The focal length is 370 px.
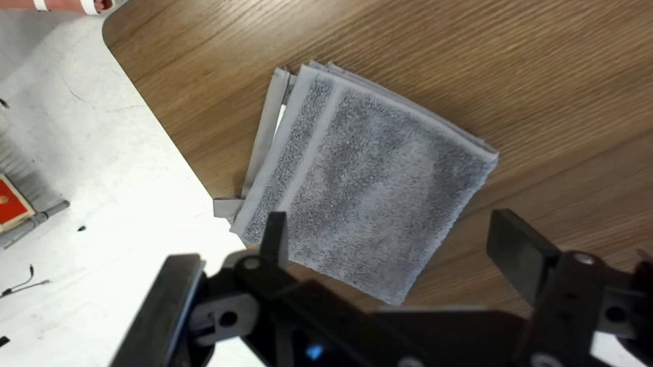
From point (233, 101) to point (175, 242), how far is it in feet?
3.531

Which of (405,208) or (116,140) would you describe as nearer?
(405,208)

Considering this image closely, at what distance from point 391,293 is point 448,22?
21.5 centimetres

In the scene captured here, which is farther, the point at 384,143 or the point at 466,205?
the point at 466,205

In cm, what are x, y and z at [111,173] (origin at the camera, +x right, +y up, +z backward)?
(-69.3, 3.9, -119.6)

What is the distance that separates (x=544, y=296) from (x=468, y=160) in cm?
18.2

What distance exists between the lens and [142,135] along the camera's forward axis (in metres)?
1.133

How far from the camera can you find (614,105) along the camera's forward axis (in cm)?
26.6

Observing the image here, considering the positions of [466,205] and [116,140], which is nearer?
[466,205]

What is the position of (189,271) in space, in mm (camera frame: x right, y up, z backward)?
(-40, -25, -107)

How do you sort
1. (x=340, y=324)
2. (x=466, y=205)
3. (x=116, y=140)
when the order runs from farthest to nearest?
(x=116, y=140), (x=466, y=205), (x=340, y=324)

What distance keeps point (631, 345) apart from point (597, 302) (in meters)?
0.041

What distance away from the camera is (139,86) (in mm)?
317

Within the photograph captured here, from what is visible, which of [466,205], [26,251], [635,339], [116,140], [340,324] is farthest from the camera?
[26,251]

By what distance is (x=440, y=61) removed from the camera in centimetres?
27.4

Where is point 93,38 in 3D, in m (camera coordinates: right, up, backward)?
(-0.657, 0.410, -1.046)

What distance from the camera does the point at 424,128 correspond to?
26.7cm

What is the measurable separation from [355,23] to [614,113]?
0.197 meters

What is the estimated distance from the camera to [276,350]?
0.321 feet

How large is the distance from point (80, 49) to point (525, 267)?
4.194 ft

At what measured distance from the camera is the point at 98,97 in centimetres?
110.9

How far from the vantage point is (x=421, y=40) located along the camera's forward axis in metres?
0.271

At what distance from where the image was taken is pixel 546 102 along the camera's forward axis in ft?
0.895
